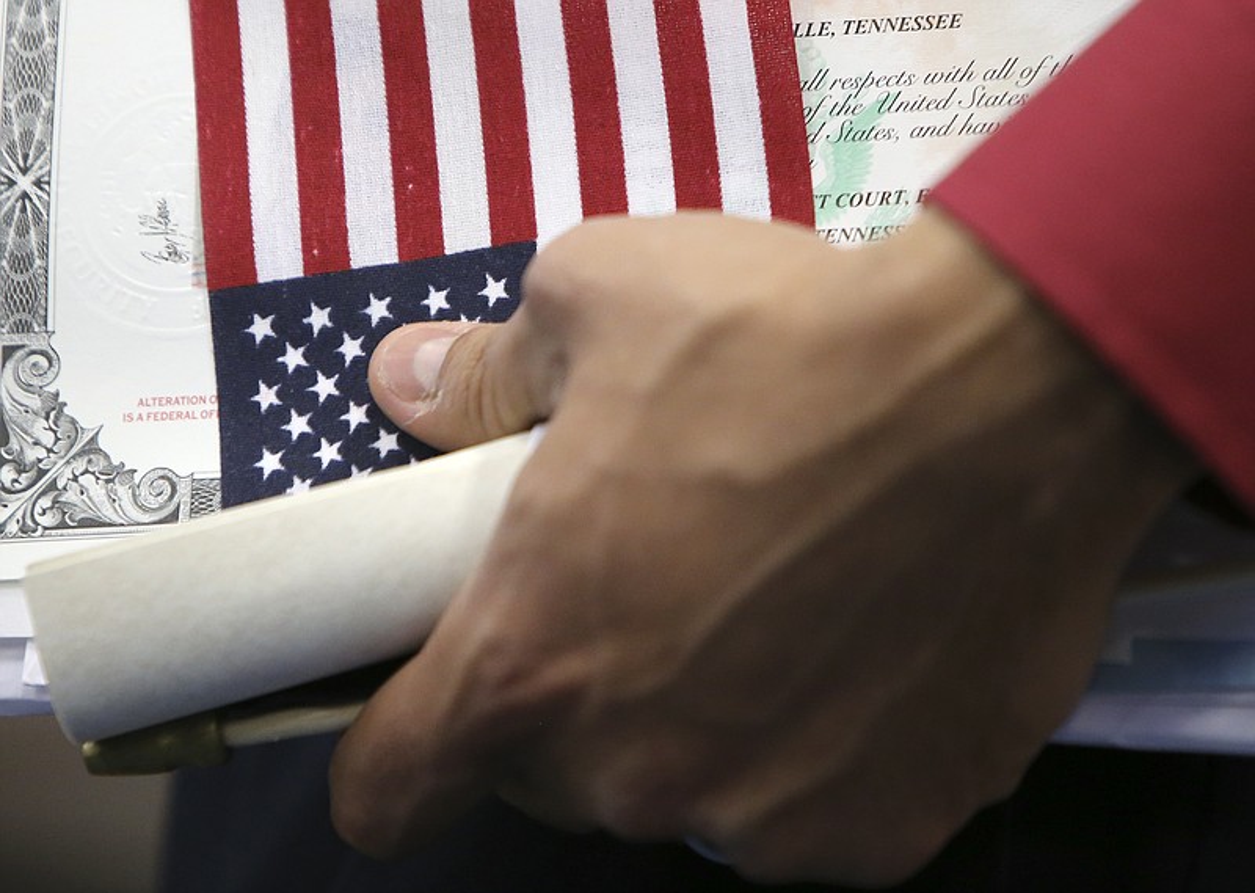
- the folded white paper depth estimate: 8.4 inches
